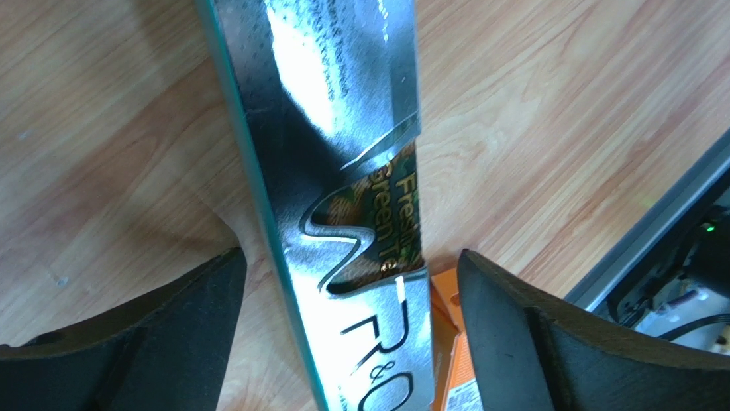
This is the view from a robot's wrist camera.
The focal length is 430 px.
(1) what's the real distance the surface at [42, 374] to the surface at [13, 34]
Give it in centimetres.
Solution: 8.4 centimetres
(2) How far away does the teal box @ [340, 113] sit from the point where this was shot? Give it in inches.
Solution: 4.0 inches
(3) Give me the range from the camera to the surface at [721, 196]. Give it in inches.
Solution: 14.0 inches
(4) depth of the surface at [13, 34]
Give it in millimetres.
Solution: 94 millimetres
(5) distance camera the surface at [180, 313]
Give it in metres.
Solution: 0.091 metres
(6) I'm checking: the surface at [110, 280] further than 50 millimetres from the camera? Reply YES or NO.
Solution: YES
